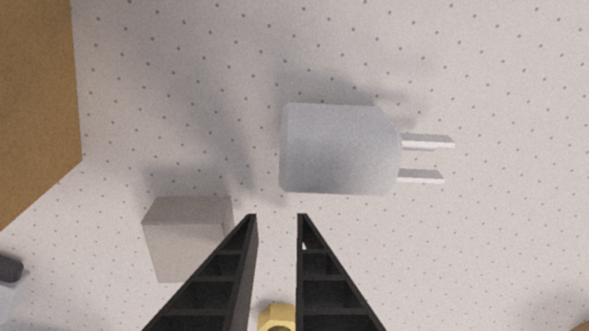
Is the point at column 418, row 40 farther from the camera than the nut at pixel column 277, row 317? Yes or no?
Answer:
No.
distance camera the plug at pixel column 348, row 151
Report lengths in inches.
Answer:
About 3.9 inches.
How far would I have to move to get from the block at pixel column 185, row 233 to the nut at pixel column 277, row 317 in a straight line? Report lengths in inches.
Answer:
About 2.7 inches.
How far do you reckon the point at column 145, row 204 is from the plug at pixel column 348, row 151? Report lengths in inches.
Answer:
About 3.6 inches.
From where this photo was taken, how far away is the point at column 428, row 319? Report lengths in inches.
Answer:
About 7.1 inches.
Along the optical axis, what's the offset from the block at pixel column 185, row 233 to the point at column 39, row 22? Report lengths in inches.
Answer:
About -1.3 inches.
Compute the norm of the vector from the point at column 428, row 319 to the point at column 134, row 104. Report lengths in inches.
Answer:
About 6.7 inches.
